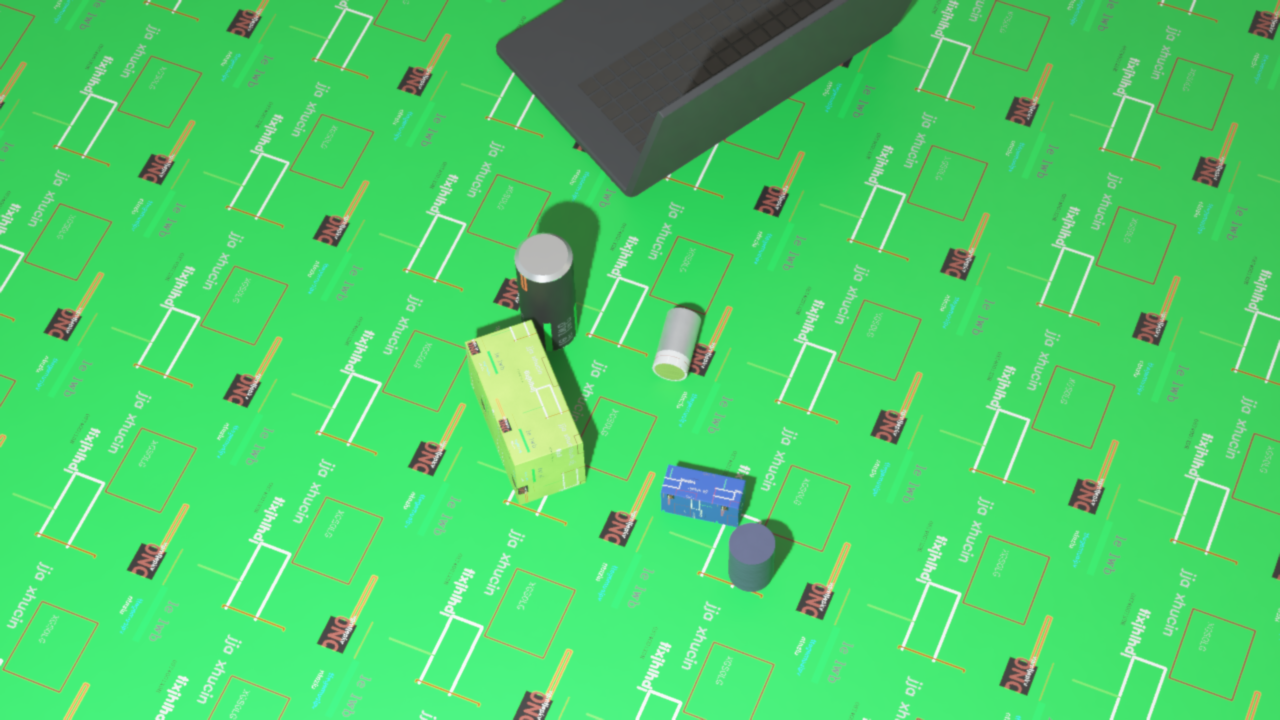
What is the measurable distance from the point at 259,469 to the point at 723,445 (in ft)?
1.415

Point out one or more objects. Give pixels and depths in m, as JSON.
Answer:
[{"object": "laptop", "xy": [670, 54], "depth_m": 2.764}, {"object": "battery", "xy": [676, 344], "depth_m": 2.573}]

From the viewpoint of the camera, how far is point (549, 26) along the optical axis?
278.5 centimetres

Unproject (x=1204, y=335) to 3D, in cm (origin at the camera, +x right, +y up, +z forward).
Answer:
(53.5, 2.3, 260.5)

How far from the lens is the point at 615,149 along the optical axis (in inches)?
106.65

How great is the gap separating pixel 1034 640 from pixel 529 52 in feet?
2.602

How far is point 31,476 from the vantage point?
100.51 inches

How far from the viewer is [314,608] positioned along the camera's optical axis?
2.480 metres

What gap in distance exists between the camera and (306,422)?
8.452 feet

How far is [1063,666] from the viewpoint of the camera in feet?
8.000

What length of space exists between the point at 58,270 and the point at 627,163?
563mm

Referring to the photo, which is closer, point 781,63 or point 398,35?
point 781,63

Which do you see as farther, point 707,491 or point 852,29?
point 852,29

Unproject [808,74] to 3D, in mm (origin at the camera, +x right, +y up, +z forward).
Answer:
(166, 282, 2716)

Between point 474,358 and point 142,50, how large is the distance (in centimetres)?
54.9

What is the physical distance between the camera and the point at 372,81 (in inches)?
109.06

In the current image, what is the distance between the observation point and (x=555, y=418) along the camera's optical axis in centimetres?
248.3
